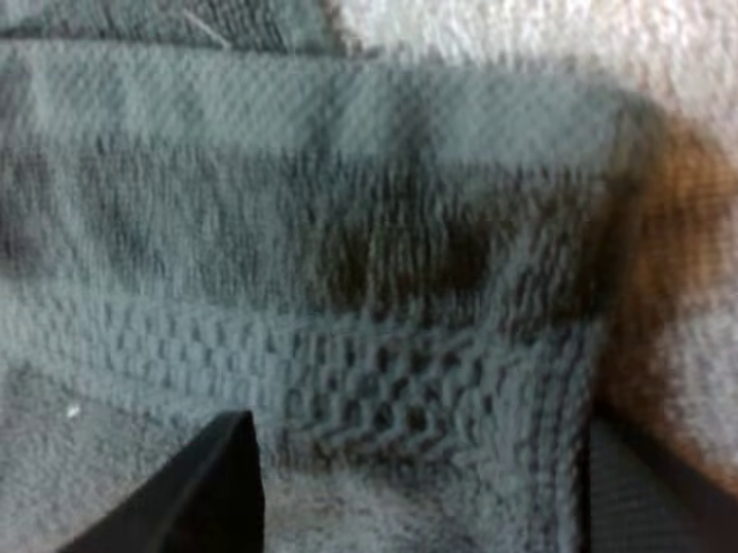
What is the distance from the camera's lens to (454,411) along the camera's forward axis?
119 mm

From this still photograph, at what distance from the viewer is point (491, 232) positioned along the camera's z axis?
0.107 m

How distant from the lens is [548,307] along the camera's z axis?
0.106 meters

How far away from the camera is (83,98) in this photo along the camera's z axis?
0.135m

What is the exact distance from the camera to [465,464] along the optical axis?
121 millimetres

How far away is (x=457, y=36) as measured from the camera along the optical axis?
10.4 centimetres

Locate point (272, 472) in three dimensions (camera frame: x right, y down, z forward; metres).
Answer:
(-0.021, 0.037, 0.139)

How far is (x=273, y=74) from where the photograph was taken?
11.7cm

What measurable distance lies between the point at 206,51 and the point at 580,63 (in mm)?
64

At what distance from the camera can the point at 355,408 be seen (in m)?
0.126

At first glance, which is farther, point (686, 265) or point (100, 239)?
point (100, 239)

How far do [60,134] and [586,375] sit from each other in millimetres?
109

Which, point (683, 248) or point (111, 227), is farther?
point (111, 227)

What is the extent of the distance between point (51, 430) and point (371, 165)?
4.42 inches

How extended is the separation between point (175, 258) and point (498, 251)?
6.5cm

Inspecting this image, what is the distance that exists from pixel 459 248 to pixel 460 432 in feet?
0.105

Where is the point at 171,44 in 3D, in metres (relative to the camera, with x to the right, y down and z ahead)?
(-0.037, -0.043, 0.126)

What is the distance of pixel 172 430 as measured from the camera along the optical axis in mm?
152

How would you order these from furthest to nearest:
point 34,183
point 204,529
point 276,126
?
point 34,183 → point 276,126 → point 204,529

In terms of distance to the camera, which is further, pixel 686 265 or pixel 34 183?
pixel 34 183

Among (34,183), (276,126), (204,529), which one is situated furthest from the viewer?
(34,183)

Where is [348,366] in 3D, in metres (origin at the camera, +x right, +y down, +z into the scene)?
(-0.005, 0.014, 0.125)
